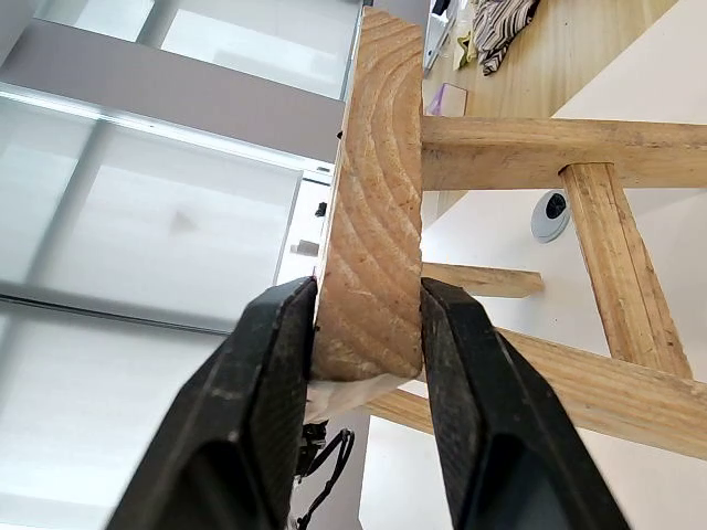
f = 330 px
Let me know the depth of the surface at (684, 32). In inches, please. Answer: 9.0 inches
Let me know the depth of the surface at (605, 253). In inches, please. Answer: 5.4 inches
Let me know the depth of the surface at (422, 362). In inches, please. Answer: 3.3 inches
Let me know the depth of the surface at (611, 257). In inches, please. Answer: 5.4 inches
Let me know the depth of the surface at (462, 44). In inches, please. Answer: 26.0 inches
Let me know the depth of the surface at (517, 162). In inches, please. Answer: 5.8 inches
